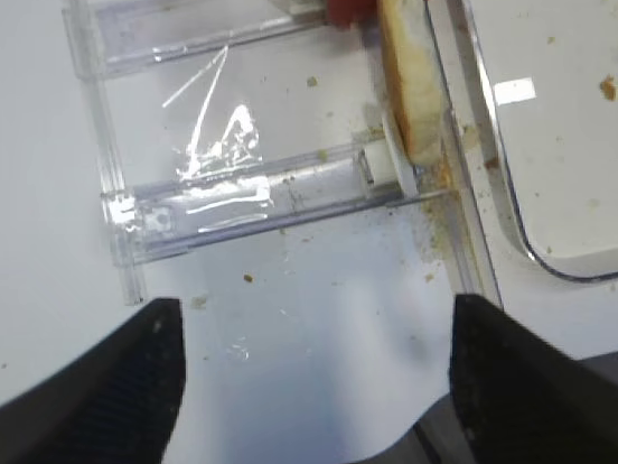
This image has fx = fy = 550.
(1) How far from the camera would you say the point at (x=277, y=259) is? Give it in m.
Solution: Approximately 0.29m.
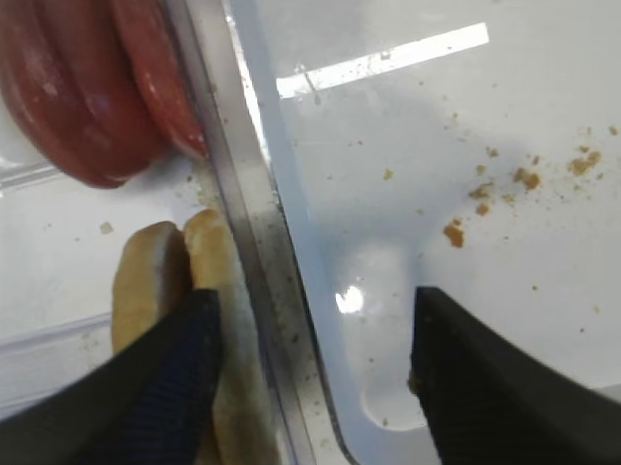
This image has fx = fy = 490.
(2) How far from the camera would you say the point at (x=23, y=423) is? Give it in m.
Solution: Approximately 0.07m.
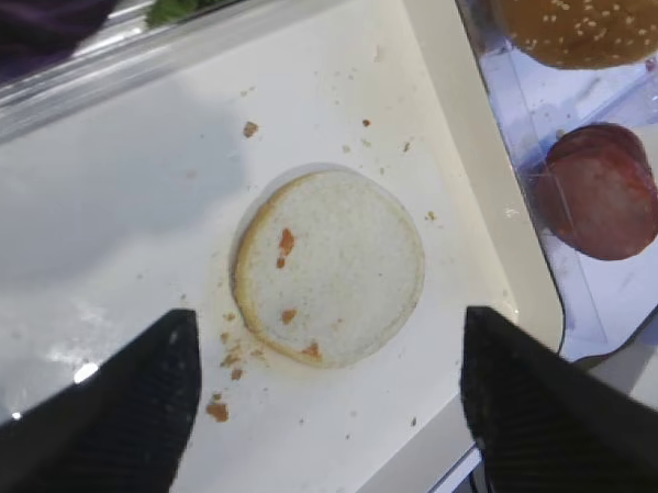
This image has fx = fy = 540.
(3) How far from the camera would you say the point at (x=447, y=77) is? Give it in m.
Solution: Approximately 0.27m.
